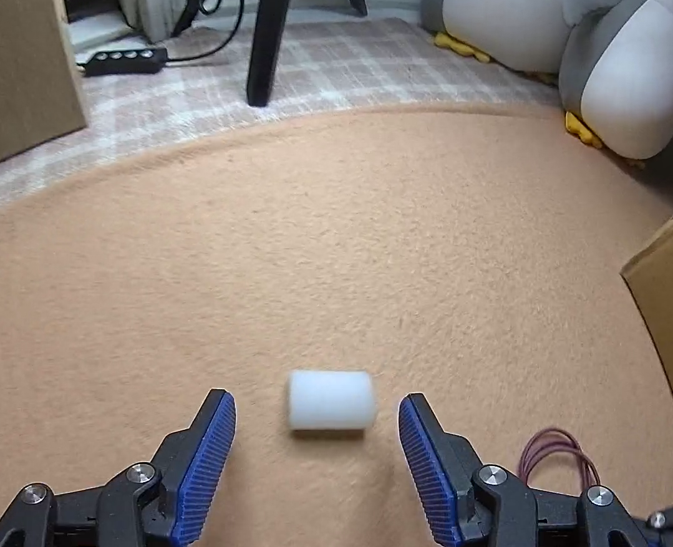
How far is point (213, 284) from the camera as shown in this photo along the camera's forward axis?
6.10 inches

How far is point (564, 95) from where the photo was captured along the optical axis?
26.4cm

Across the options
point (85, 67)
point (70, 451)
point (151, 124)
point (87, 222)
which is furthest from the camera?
point (85, 67)

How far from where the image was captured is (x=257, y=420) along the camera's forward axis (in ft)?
0.429

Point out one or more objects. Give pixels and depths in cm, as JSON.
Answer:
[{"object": "white foam cylinder", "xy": [329, 404], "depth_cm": 12.6}, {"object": "power strip", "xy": [125, 60], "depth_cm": 22.3}, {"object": "peach carpet", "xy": [253, 259], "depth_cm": 16.3}]

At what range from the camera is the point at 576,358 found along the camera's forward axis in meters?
0.163

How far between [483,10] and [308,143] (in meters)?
0.220

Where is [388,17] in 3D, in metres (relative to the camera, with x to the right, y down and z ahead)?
(0.055, -0.255, 0.319)

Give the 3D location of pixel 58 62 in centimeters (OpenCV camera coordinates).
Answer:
(-15.9, -12.8, 15.6)

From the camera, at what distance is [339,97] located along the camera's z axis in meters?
0.234

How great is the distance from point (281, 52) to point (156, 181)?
15.5 centimetres

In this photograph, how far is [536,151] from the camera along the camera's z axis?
0.239 metres

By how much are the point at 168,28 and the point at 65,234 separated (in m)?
0.208

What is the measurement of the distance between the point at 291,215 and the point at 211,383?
84mm

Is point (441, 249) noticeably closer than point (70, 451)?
No

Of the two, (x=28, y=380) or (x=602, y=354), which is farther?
(x=602, y=354)

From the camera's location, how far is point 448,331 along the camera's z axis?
0.524 ft

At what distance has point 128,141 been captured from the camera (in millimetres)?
193
